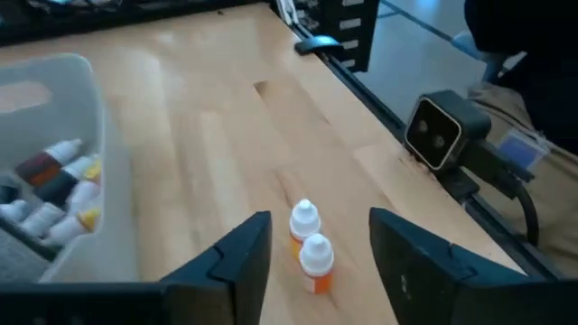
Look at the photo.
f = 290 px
Laterally, the white cap located at (305,221) lies away from the gripper tips by 0.3cm left.
The Euclidean distance from the gripper fingertips to the bottle located at (316,254) is 4.1cm.
The fingertips would draw even with the white cap located at (305,221) after a forward move of 3.9cm.
